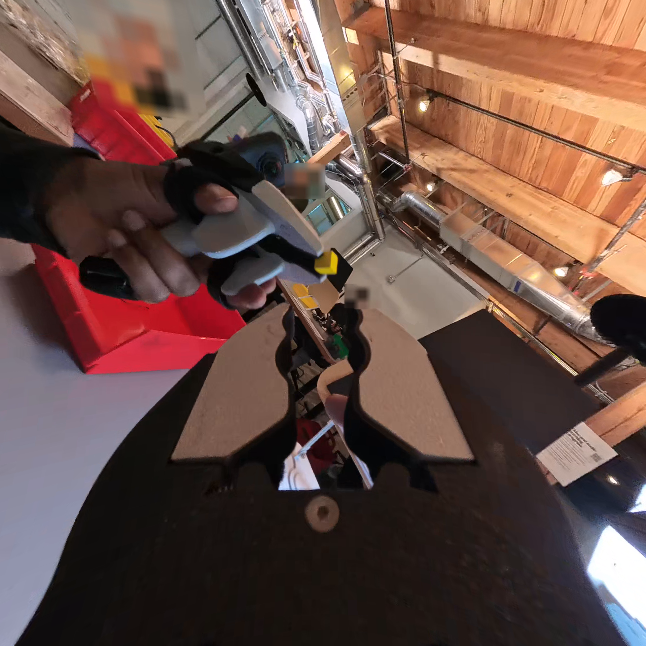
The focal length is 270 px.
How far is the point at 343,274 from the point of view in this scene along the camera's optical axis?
7.159ft

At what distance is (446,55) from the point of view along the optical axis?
239.0 centimetres

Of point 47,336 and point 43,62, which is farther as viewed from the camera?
point 43,62

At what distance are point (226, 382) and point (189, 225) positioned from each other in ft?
0.466

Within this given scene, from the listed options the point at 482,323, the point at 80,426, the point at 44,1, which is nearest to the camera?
the point at 80,426

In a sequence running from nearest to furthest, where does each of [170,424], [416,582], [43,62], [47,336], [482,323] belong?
1. [416,582]
2. [170,424]
3. [47,336]
4. [482,323]
5. [43,62]

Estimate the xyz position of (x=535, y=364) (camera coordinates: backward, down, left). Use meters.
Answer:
(-0.574, 0.087, -0.449)

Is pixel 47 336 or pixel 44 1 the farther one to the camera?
pixel 44 1

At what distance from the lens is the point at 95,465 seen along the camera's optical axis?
0.889 ft

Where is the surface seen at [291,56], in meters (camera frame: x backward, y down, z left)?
(-4.641, -4.566, 0.539)

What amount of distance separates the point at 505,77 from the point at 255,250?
9.917ft

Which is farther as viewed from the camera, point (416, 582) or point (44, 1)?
point (44, 1)

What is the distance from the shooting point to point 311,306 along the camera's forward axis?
246.5cm

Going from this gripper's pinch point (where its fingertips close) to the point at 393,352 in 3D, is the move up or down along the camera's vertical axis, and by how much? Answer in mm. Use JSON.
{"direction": "down", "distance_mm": 19}

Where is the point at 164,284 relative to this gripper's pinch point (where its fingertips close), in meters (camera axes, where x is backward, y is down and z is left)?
(-0.043, -0.018, 0.109)

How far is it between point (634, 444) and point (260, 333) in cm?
554.3

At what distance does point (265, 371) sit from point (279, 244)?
0.398ft

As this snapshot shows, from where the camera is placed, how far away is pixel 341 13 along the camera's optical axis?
10.832ft

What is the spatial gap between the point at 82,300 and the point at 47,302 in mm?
67

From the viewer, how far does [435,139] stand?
12.188 ft

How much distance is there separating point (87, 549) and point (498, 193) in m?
3.942

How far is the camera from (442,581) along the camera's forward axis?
0.042 metres

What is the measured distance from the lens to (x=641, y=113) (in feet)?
5.211

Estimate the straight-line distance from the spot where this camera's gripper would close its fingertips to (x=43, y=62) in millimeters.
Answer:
1160

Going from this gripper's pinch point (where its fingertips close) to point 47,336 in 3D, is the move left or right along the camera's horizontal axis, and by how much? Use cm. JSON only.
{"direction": "left", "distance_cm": 31.9}

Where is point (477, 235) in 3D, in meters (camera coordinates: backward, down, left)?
(-3.204, -1.036, -1.824)

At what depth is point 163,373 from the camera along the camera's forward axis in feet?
1.423
